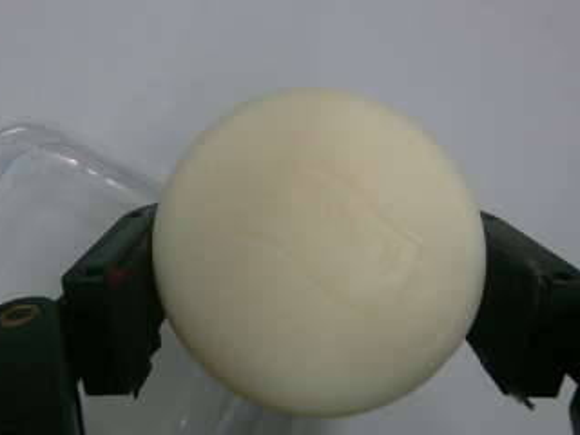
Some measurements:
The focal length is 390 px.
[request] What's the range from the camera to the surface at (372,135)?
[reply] 2.9 inches
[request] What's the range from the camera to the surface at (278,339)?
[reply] 2.6 inches
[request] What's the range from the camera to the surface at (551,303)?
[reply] 2.7 inches
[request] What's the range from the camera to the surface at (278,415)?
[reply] 5.7 inches
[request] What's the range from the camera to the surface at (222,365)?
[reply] 2.7 inches
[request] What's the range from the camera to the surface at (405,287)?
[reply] 2.7 inches
